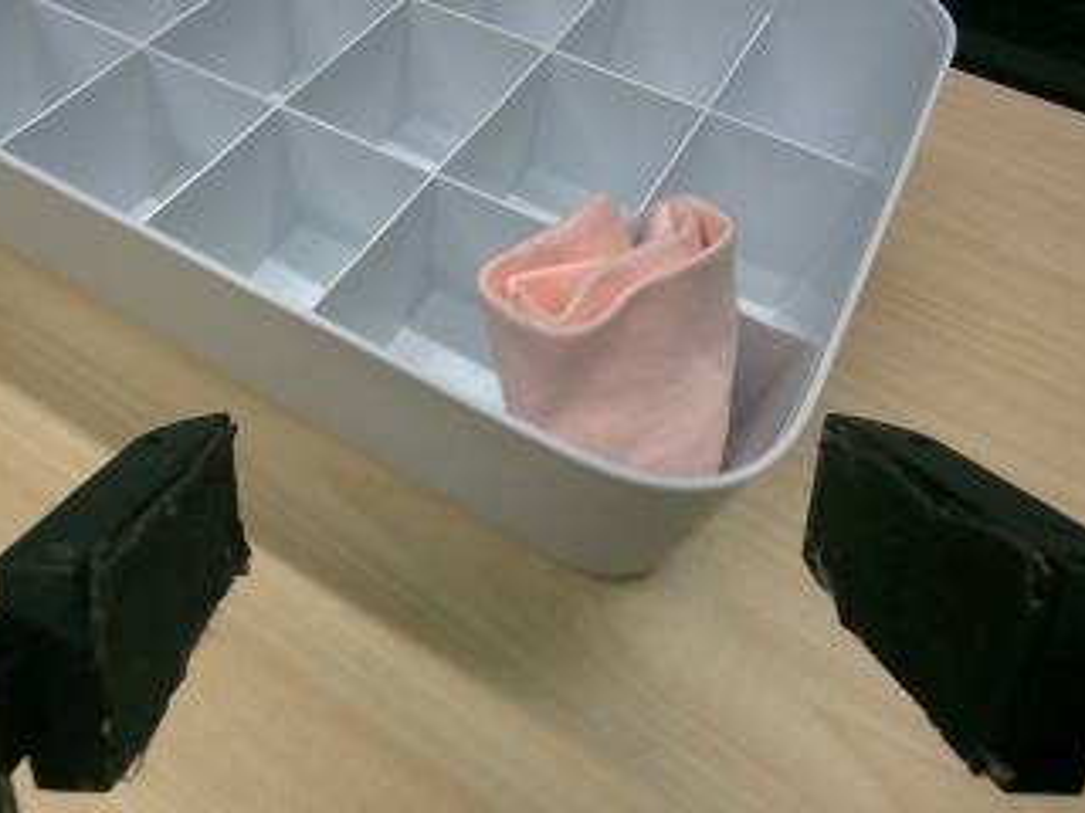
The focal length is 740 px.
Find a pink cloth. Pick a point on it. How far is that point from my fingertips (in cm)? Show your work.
Where the fingertips would meet: at (518, 448), depth: about 11.2 cm
Pink cloth: at (625, 333), depth: about 17.3 cm
Forward = object depth - fingertip depth = 17.3 - 11.2 = 6.1 cm
Right of the fingertips: about 3.0 cm
Down from the fingertips: about -2.3 cm
Straight-line distance = sqrt(forward^2 + right^2 + down^2) = sqrt(6.1^2 + 3.0^2 + (-2.3)^2) = 7.2 cm
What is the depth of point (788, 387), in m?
0.192
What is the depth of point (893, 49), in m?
0.271
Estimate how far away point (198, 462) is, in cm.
8.2
